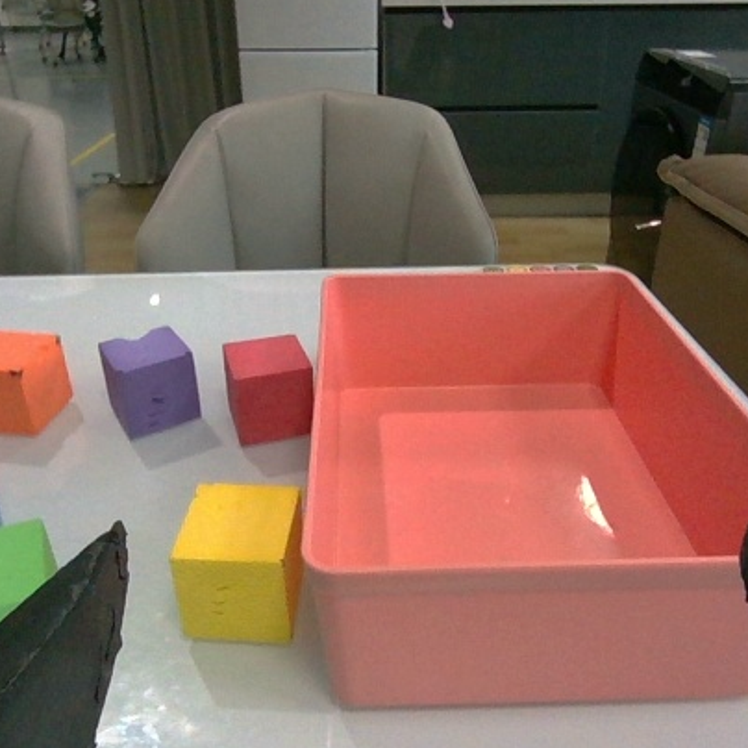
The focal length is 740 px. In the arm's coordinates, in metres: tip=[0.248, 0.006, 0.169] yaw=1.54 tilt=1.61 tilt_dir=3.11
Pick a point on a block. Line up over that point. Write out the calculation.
Block: at (237, 547)
Where the gripper would land: below the image
Gap right in the image ≈ -0.071 m
Gap up in the image ≈ 0.221 m
Image right, in the arm's axes = (cos(yaw), sin(yaw)) = (cos(1.54), sin(1.54)) = (0.031, 1.000)
Image up, in the arm's axes = (-sin(yaw), cos(yaw)) = (-1.000, 0.031)
Move = gap right × image right + gap up × image up = -0.071 × (0.031, 1.000) + 0.221 × (-1.000, 0.031) = (-0.223, -0.064) m
Target = tip + move = (0.248, 0.006) + (-0.223, -0.064) = (0.025, -0.058) m
Length of the move = √((-0.223)² + (-0.064)²) = 0.232 m
Already lined up (within 0.02 m)? 0.232 ≥ 0.02, so no
